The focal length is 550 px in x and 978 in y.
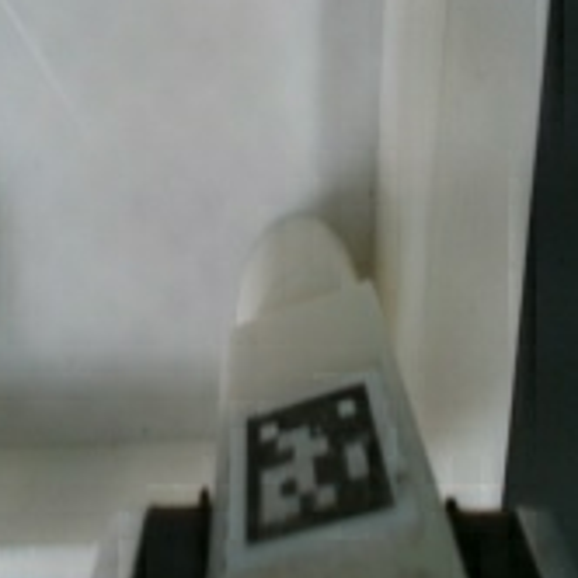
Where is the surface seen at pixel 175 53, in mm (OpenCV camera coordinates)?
(-27, -31, 128)

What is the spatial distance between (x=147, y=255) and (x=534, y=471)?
0.371 feet

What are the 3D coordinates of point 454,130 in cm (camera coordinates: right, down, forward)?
(3.3, -1.8, 11.0)

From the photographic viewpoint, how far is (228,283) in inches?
5.50

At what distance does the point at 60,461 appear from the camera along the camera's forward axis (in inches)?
5.64

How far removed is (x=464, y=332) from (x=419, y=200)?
0.066 ft

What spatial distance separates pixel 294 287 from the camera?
12.3 centimetres

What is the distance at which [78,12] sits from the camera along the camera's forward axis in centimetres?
12.5

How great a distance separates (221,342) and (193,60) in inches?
1.60

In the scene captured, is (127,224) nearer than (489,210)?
No

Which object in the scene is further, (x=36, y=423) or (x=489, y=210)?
(x=36, y=423)

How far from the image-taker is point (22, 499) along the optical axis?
137mm

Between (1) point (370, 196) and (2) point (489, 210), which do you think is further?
(1) point (370, 196)

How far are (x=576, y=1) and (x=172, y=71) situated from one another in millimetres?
99

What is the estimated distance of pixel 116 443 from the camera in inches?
5.75

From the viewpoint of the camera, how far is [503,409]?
0.402 feet

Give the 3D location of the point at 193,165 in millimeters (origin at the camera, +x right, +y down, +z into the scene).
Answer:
(-23, -17, 134)

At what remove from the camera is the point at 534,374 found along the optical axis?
153 millimetres

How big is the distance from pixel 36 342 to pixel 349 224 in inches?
3.17

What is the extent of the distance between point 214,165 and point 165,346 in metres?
0.030

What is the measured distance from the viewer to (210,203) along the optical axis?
0.445ft
